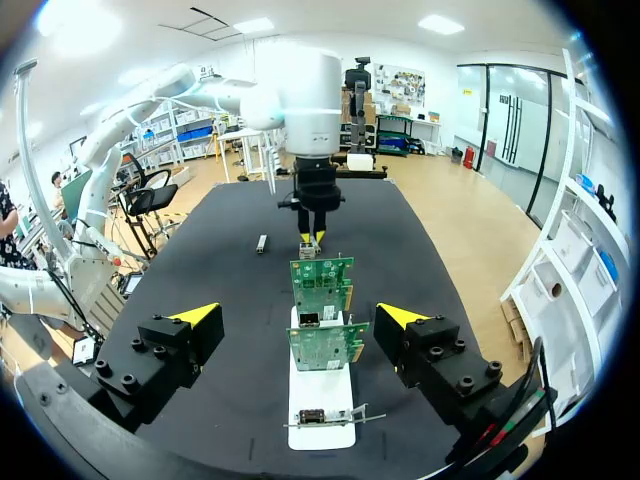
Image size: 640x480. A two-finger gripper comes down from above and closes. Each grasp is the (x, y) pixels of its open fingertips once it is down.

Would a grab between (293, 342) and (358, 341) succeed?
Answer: No

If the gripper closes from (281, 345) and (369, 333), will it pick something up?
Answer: Yes

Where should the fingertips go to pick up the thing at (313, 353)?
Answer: [[275, 340], [376, 341]]

